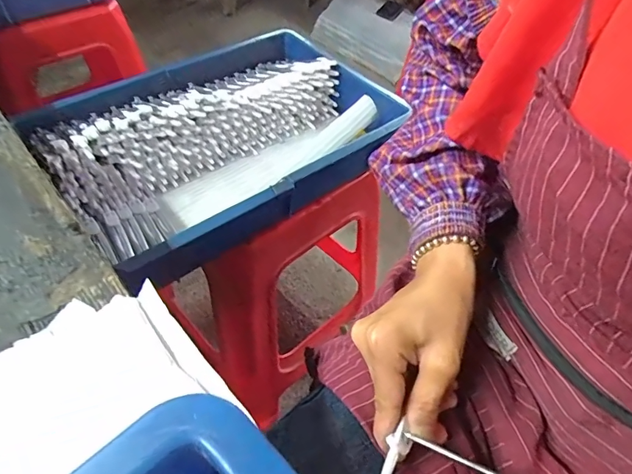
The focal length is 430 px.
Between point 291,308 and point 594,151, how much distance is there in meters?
0.823

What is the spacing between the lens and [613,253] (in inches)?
8.35

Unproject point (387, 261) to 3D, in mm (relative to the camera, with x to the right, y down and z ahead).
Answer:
(186, 64, 1126)

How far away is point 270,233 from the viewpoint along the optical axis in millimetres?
519

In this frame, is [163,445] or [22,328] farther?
[22,328]

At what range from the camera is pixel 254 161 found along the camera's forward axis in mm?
589

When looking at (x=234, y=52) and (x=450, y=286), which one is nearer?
(x=450, y=286)

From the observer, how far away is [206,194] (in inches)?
21.32

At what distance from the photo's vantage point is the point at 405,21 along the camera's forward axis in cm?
170.1

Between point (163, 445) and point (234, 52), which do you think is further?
point (234, 52)

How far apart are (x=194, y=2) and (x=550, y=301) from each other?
5.676 feet

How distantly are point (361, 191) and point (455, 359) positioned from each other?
1.237 ft

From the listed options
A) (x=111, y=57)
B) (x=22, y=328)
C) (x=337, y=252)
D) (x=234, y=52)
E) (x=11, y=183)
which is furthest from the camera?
(x=111, y=57)

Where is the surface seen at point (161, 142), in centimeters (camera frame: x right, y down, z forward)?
(-18.3, -11.2, 51.7)

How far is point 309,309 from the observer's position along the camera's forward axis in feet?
3.220

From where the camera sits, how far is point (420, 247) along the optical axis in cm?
32.2

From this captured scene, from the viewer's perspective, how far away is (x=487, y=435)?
0.304 metres

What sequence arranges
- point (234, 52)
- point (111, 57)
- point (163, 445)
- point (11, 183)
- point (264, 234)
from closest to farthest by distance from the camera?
1. point (163, 445)
2. point (11, 183)
3. point (264, 234)
4. point (234, 52)
5. point (111, 57)

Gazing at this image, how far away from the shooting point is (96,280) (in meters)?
0.279

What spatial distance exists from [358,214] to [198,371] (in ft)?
1.409

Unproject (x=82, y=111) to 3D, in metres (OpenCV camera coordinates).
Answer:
(-0.292, -0.157, 0.544)

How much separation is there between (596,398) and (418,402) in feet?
0.371

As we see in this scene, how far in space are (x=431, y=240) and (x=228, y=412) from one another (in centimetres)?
21.8
